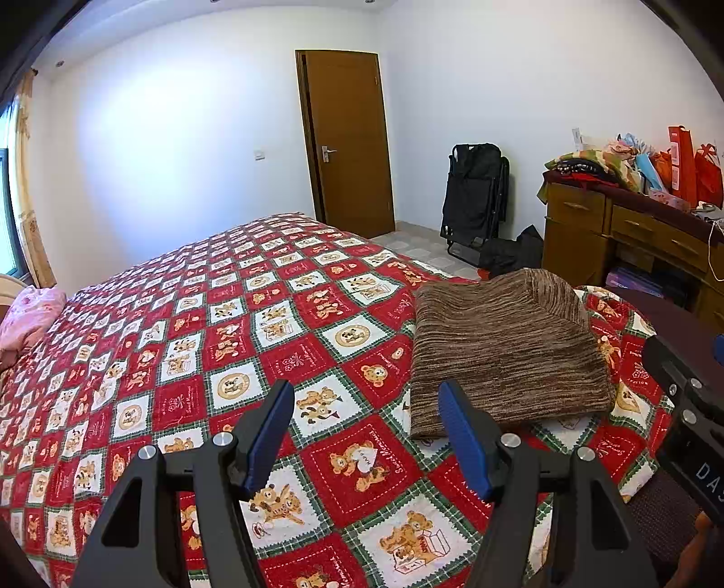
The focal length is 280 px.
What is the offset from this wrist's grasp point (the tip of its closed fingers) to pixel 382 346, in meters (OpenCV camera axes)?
(0.023, 0.012, 0.233)

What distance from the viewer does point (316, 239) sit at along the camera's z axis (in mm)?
875

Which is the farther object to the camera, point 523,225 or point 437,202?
point 437,202

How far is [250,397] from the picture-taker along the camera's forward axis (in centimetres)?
31.2

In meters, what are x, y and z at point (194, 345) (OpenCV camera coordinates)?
(-0.309, 0.063, 0.434)

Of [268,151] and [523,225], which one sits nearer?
[523,225]

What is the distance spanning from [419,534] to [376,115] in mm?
2794

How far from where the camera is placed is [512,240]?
1525mm

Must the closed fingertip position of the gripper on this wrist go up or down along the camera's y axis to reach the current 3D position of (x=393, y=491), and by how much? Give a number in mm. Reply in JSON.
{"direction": "down", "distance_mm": 113}

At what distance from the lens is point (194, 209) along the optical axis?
1.77 metres

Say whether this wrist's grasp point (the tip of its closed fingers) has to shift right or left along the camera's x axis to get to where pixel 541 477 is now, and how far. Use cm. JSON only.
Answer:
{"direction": "right", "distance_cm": 5.2}

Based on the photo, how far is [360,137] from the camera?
7.079 ft

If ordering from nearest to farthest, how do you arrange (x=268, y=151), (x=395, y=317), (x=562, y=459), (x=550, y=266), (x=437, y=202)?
(x=562, y=459) → (x=395, y=317) → (x=550, y=266) → (x=268, y=151) → (x=437, y=202)

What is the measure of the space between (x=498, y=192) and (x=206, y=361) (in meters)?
1.80

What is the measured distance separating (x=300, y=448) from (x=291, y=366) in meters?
0.14

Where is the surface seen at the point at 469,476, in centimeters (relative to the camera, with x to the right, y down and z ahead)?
(3.3, 5.3, 7.3)

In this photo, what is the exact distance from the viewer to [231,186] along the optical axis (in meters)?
1.86

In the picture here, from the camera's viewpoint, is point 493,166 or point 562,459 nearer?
point 562,459

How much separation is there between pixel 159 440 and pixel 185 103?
7.580 ft

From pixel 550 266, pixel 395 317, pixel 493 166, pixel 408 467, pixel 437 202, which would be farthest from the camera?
pixel 437 202

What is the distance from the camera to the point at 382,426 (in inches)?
9.93

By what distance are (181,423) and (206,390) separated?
64mm

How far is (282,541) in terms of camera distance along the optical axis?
0.16 metres

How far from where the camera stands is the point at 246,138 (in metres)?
1.74

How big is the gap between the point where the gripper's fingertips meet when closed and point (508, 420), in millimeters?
134

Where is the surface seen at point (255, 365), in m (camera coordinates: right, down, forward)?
(-0.155, 0.078, 0.367)

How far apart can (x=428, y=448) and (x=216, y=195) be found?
7.423 feet
